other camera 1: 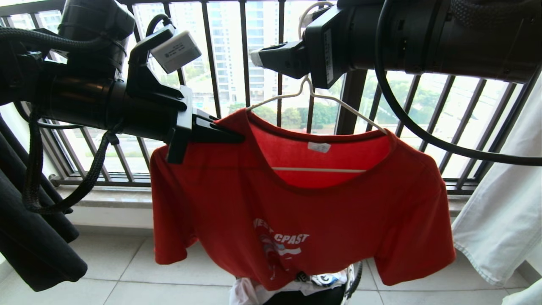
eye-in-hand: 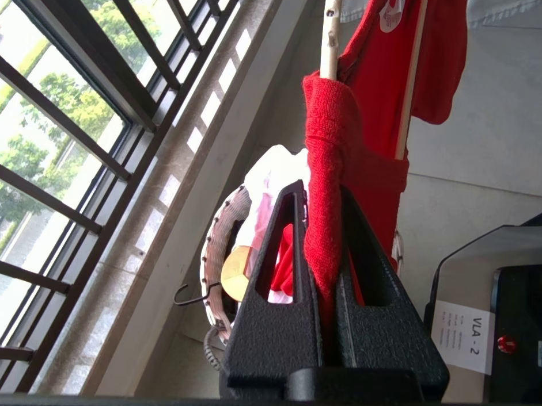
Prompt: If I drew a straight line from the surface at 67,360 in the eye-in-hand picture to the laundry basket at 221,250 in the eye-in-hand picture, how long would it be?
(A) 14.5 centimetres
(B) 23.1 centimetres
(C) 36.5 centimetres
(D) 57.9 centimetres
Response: (C)

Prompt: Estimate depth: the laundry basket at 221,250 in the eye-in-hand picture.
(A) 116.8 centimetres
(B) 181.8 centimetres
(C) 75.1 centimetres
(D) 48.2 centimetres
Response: (C)

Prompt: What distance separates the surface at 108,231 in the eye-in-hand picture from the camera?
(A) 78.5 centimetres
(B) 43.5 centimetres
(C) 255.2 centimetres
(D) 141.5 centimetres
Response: (A)

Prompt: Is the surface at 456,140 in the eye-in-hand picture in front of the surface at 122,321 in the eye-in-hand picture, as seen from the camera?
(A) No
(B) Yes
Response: (A)

